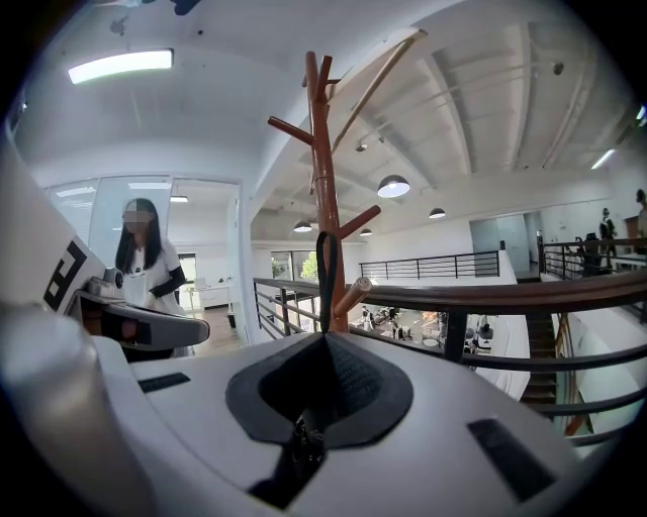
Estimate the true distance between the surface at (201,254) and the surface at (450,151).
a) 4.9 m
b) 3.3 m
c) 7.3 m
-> c
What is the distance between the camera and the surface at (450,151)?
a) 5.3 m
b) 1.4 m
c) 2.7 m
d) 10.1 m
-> c
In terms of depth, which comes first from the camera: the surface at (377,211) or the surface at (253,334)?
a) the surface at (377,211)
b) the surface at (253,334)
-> a
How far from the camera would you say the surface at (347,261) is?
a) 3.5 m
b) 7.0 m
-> b
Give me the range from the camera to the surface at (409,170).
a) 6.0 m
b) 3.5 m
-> b
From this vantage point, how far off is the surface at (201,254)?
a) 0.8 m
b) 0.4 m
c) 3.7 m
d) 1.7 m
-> c
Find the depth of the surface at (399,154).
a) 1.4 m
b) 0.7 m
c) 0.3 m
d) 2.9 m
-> d
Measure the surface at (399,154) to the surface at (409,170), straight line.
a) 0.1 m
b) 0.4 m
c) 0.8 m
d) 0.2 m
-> c
